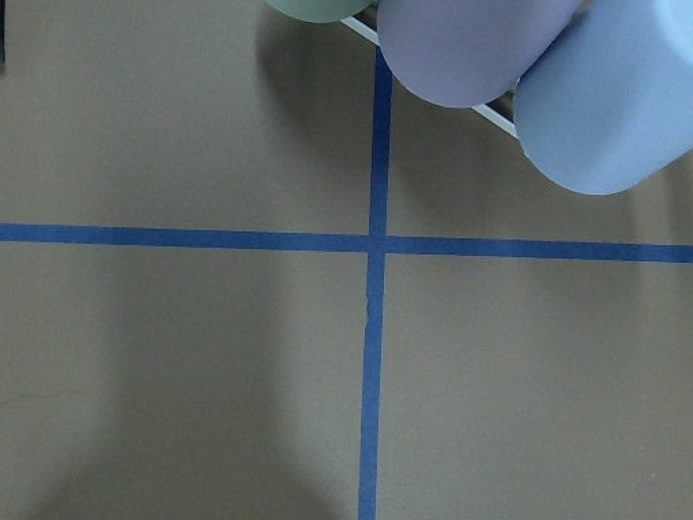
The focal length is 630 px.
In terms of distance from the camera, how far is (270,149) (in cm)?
36.1

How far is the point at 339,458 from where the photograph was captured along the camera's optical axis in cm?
36.1

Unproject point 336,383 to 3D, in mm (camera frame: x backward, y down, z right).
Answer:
(-361, 70, -5)

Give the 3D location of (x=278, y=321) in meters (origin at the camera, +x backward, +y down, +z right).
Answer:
(-0.362, 0.035, -0.039)

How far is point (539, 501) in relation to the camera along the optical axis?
0.36 meters

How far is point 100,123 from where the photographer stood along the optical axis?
36.4 cm

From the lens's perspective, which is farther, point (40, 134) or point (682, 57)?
point (40, 134)

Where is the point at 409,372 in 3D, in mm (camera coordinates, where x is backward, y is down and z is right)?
(-360, 64, 36)

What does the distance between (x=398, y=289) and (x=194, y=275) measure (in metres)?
0.12

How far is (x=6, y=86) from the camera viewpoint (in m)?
0.36

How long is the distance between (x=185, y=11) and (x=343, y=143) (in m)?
0.12

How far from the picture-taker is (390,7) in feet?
0.90

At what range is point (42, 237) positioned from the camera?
0.36 m

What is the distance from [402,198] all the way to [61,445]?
0.24 m

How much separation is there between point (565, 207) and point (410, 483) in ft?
0.59

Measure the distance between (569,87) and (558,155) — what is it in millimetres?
35

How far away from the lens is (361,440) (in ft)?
1.18

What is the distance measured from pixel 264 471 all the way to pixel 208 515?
40 millimetres

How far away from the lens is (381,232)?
1.181ft

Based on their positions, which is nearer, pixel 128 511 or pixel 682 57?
pixel 682 57

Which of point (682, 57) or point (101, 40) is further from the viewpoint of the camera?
point (101, 40)
